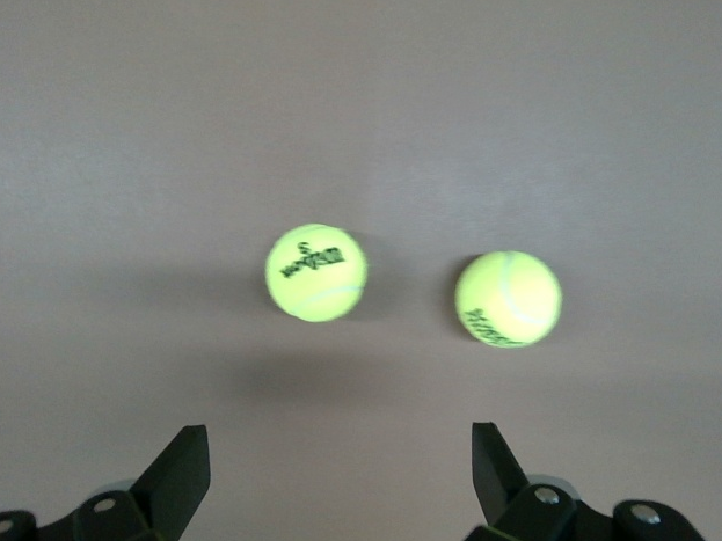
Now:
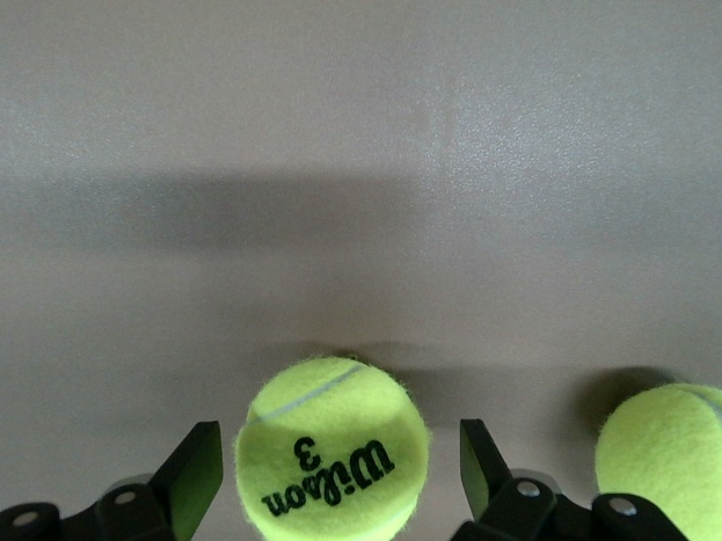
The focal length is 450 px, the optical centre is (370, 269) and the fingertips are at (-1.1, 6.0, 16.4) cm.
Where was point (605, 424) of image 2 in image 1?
[459, 278]
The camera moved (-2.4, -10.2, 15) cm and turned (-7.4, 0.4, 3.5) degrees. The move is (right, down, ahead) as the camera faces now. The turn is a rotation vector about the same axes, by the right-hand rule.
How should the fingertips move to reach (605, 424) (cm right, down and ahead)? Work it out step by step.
Match in image 1: (459, 278)
Lens distortion: small
Corrected for the turn = (459, 278) rotated by (7.4, -0.4, -3.5) degrees = (455, 214)
Shift in y = 214 - 424 = -210 px
Pixels from centre = 214 - 269 = -55 px
Depth = (focal length * move down - pixels from centre * move ahead) / shift = (450 * (-10.2) - (-55) * 15) / (-210) = (-4590 - (-825)) / (-210) = -3765 / (-210) = 17.9 cm
Right of the camera ~ 9.5 cm
Down from the camera ~ 6.2 cm
Offset = (right, down, depth) - fingertips = (9.5, 6.2, 17.9) - (-1.1, 6.0, 16.4) = (10.6, 0.2, 1.5) cm
Between the fingers? no
